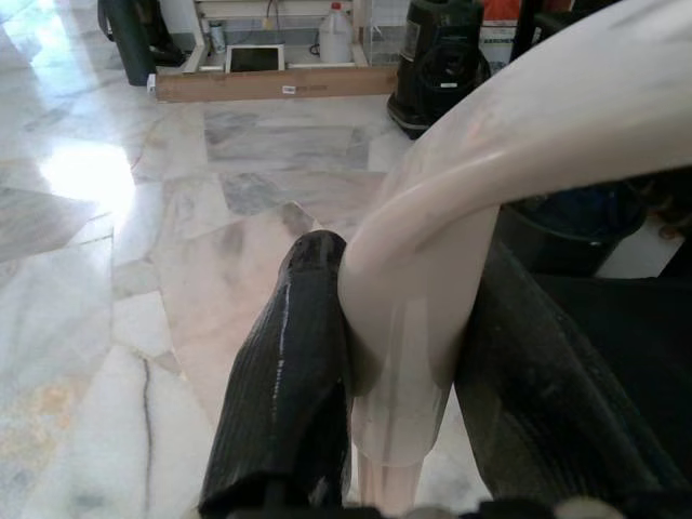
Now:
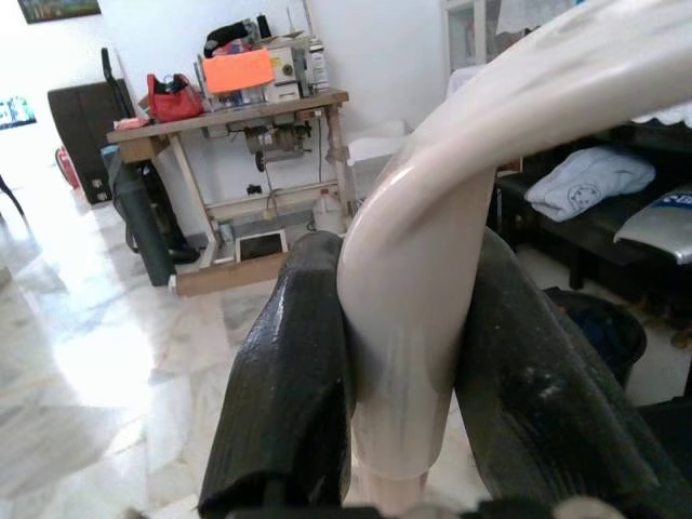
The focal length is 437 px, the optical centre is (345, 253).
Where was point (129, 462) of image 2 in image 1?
[95, 253]
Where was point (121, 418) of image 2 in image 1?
[89, 212]
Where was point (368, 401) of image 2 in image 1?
on the gripper
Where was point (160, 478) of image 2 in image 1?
[125, 272]
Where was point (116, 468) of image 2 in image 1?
[81, 256]
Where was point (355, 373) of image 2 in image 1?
on the gripper
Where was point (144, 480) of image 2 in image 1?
[109, 272]
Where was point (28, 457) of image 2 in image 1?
out of view
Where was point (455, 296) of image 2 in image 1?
on the gripper
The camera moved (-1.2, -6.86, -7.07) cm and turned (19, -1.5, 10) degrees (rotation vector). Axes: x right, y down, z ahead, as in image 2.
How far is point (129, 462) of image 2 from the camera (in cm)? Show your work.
Same point in image 1: (95, 253)
Lens distortion: small
With the camera's turn undone = (95, 253) rotated by (-19, 1.5, -10) degrees = (109, 448)
Shift in x = 109 − 129 = -20 px
Pixels from centre = 109 − 345 = -236 px
Depth = (focal length × move right − pixels from centre × move ahead) / shift = (437 × (-1.2) − (-236) × (-7.07)) / (-20) = (-524.4 − 1668.52) / (-20) = -2192.92 / (-20) = 109.6 cm
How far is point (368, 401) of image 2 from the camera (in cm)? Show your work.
Same point in image 1: it moves with the camera, so can't triangulate
Depth ≈ 8.1 cm
